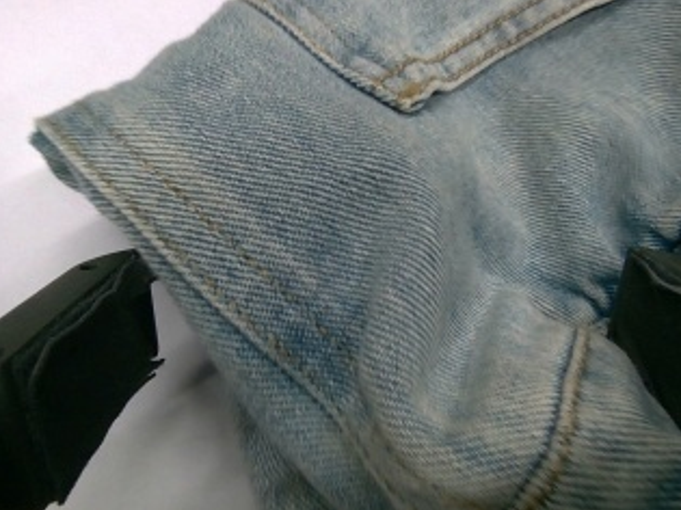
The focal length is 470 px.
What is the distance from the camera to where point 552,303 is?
8.8 cm

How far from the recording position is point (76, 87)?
0.137 m

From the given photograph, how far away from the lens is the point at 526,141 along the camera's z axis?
9.6 cm

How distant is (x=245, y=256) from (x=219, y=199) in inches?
0.43

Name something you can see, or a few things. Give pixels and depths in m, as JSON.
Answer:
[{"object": "denim", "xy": [407, 193], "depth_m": 0.073}]

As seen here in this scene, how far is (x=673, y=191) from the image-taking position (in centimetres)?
8.9

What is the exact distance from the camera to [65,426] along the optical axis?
0.066 m

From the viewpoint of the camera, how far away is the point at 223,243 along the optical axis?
6.6 cm

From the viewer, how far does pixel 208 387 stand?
0.108 m

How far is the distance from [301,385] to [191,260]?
2.3 centimetres

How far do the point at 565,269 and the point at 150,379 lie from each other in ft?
0.296

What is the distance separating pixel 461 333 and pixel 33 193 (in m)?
0.114

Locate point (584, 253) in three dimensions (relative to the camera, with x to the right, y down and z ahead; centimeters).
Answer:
(4.7, 0.0, 8.9)

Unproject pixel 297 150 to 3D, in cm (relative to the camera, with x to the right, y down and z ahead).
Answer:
(-0.7, -1.8, 8.2)

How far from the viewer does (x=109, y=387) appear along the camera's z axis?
0.077 meters

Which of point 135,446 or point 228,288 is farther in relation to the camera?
point 135,446

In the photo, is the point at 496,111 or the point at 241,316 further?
the point at 496,111
